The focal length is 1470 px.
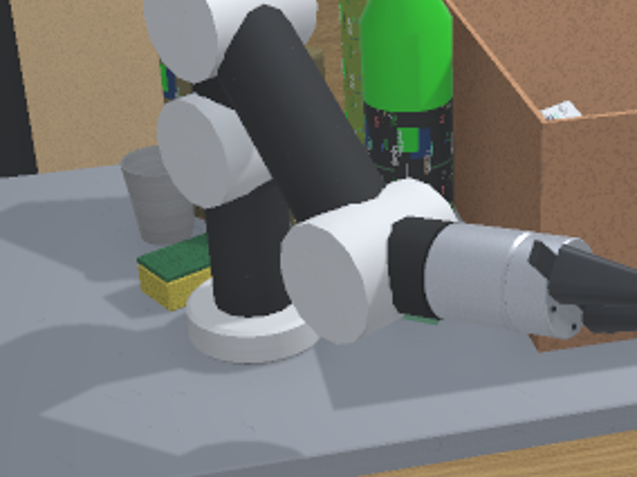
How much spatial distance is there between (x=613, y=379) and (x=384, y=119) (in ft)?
1.13

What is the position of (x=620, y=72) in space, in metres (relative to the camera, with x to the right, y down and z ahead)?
(0.335, -0.185, 1.620)

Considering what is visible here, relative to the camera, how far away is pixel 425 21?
1363mm

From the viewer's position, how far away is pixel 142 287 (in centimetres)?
142.6

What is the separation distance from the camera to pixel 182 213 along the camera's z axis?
150.6cm

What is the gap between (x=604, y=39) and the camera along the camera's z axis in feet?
5.25

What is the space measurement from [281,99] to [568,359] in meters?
0.36

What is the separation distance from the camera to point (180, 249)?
4.674 feet

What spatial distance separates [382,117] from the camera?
1407 mm

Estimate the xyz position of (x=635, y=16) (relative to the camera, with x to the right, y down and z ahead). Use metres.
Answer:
(0.347, -0.243, 1.593)

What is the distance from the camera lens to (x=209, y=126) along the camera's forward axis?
1.20 metres

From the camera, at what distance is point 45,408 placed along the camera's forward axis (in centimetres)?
125.9

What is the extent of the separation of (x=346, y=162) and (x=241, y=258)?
0.21 metres
